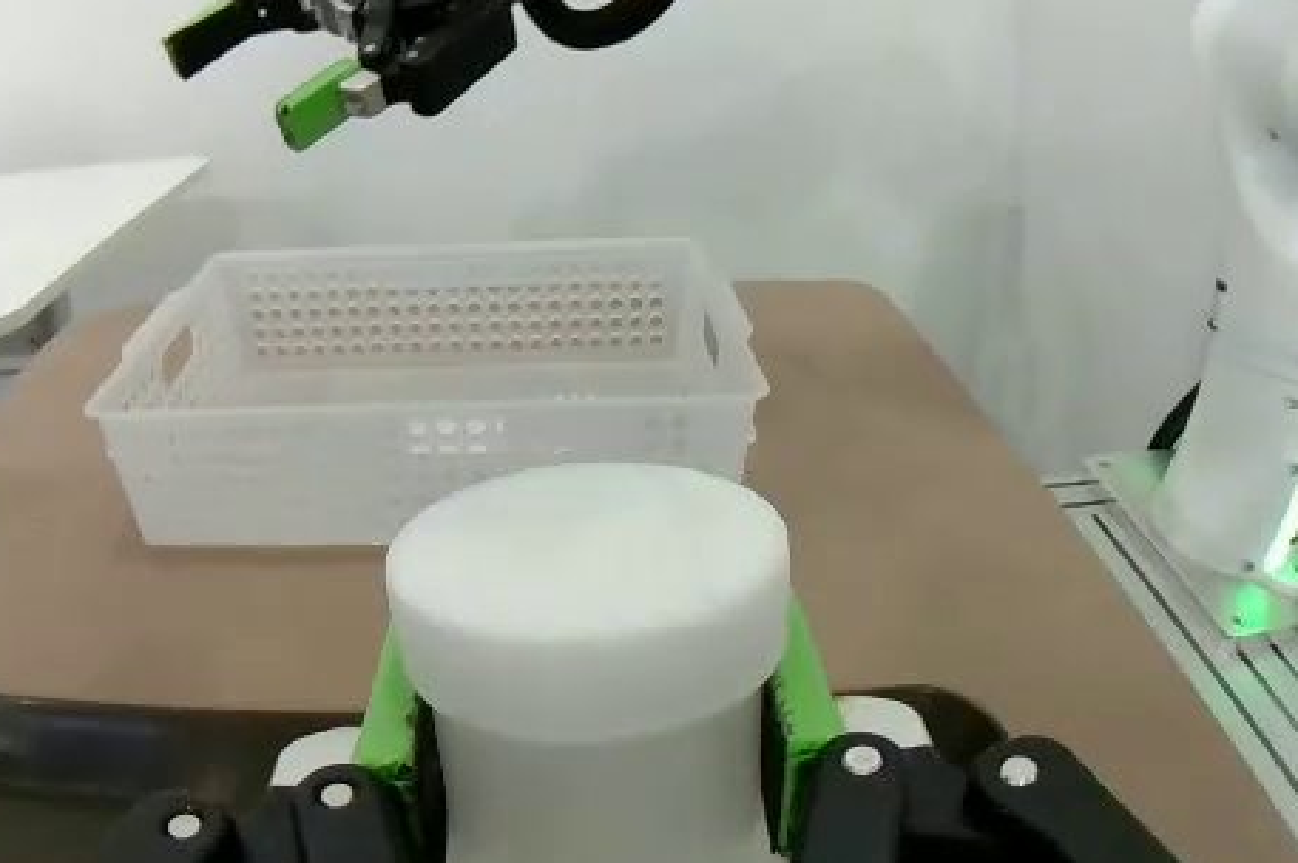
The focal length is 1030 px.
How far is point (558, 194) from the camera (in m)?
1.378
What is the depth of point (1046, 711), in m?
0.336
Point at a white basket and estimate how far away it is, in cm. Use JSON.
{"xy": [444, 367], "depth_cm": 60.5}
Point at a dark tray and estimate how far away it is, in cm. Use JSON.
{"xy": [7, 787], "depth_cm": 29.5}
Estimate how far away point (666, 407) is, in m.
0.405
